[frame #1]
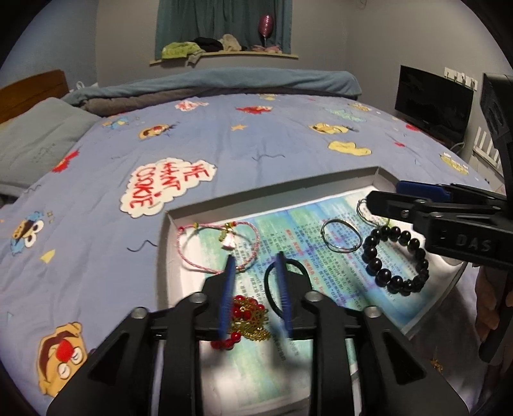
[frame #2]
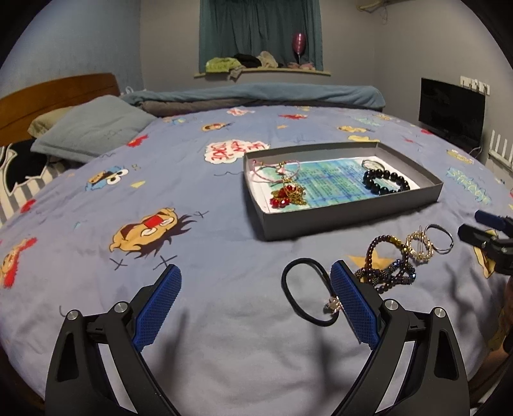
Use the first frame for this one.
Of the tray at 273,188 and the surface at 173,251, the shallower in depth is the surface at 173,251.
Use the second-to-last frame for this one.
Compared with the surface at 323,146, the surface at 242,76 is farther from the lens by 20 inches.
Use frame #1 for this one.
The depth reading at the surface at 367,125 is 22 inches.
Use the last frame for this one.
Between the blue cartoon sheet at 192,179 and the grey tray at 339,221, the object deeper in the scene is the blue cartoon sheet.
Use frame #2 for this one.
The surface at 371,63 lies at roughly 67 inches from the camera.
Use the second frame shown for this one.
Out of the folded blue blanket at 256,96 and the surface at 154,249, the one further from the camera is the folded blue blanket at 256,96.
